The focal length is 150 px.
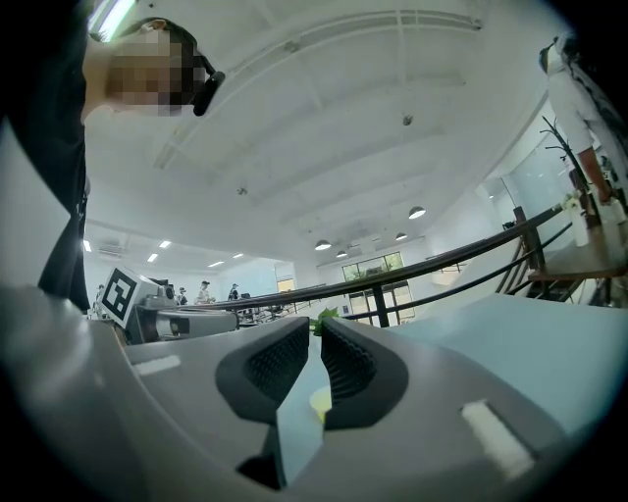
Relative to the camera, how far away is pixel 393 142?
2.890m

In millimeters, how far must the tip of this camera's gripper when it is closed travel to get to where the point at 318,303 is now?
6896

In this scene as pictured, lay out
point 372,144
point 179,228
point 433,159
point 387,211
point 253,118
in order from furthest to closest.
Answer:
1. point 387,211
2. point 433,159
3. point 372,144
4. point 179,228
5. point 253,118

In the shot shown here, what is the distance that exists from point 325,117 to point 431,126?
2.576 metres

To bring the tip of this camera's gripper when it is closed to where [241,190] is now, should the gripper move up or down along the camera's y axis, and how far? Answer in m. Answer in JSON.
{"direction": "up", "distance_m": 1.034}

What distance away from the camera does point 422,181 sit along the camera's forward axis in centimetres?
432.8

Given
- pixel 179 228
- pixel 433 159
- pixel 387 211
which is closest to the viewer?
pixel 179 228

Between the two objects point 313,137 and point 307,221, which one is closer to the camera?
point 313,137

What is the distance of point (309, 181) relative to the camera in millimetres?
3839

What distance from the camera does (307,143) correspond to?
2.694 meters

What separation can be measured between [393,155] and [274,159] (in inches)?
118.01

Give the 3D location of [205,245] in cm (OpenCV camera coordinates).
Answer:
(-247.0, 2.9, 290.5)

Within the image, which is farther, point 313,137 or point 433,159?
point 433,159

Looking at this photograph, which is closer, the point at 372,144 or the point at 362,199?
the point at 372,144

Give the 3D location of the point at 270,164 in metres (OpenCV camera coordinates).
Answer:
(-0.988, -1.771, 2.971)

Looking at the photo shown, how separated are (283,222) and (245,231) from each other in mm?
1652

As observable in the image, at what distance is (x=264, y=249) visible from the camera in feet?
15.465

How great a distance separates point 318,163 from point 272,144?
118.2 cm

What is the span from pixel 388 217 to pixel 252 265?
5.914 metres

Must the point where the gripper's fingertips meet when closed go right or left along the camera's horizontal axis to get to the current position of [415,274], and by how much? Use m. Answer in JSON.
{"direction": "right", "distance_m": 0.632}

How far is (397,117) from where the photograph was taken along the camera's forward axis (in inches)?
88.01

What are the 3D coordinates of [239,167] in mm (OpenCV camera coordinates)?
(-1614, -1660, 2778)

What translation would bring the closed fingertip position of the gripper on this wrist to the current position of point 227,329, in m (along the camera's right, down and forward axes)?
(-0.109, 0.060, 0.057)

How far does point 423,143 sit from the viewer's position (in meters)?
2.867

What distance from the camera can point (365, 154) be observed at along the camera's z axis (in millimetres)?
3200

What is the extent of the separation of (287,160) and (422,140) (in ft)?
11.089

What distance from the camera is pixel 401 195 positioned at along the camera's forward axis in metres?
5.051
